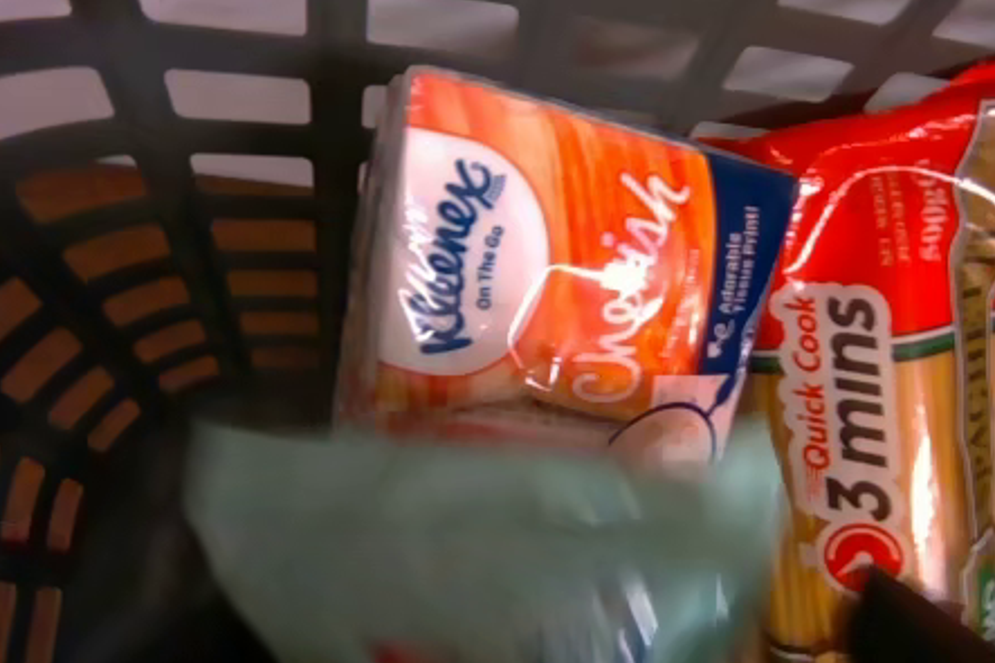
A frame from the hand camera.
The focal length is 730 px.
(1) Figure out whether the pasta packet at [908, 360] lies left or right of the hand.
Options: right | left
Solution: right
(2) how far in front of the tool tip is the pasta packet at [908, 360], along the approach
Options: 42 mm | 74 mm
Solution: 74 mm
